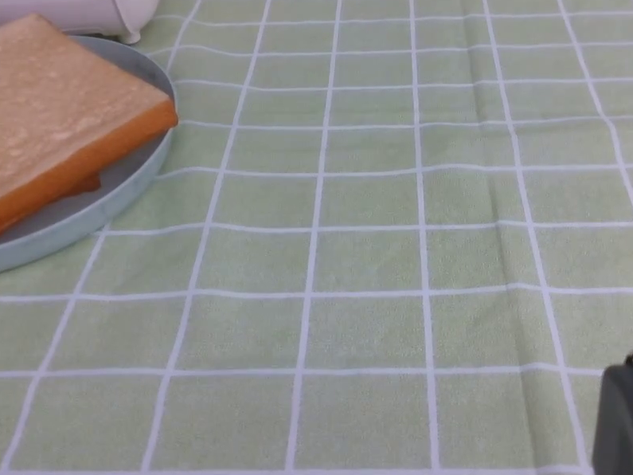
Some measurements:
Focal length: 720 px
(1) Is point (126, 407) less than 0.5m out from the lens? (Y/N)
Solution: Y
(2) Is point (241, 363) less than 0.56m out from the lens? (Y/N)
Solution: Y
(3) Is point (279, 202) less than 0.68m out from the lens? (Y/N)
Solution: Y
